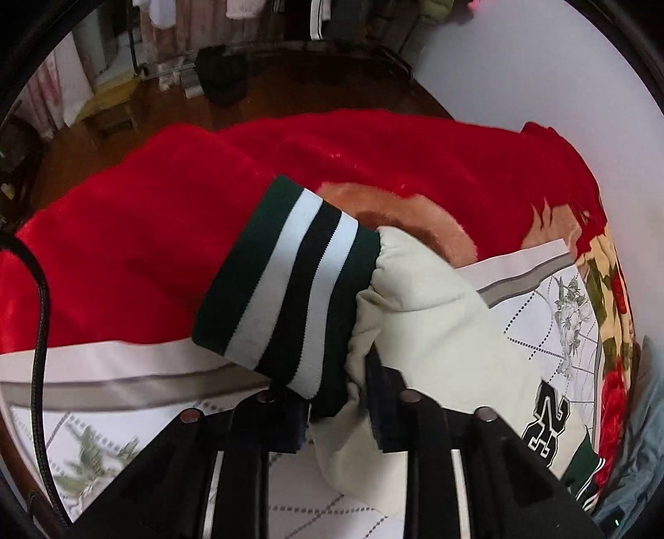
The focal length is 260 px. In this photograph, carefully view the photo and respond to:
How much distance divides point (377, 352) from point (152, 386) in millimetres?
115

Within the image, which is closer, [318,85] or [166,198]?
[166,198]

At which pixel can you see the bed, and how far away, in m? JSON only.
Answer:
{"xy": [124, 257], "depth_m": 0.109}

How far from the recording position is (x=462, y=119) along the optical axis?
3.039ft

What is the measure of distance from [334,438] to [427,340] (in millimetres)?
61

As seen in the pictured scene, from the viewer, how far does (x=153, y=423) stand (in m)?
0.094

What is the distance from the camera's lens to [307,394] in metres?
0.090

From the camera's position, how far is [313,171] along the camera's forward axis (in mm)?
161

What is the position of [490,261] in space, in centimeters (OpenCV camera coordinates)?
(12.3, -1.5, 17.2)

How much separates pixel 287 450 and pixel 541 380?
0.220m

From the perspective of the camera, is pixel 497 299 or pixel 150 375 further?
pixel 497 299

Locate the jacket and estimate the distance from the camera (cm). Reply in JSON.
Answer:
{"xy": [436, 331], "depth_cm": 11.4}

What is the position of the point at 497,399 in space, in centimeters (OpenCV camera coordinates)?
(11.0, 7.9, 13.1)

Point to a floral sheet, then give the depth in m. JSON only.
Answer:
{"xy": [535, 314], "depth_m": 0.168}

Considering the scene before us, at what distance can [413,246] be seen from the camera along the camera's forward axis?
0.122 meters

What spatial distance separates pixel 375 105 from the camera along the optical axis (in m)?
0.837

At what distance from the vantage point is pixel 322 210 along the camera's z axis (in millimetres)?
101

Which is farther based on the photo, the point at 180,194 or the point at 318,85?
the point at 318,85

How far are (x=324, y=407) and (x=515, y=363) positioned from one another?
0.145 metres

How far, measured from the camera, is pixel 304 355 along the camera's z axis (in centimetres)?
9.0
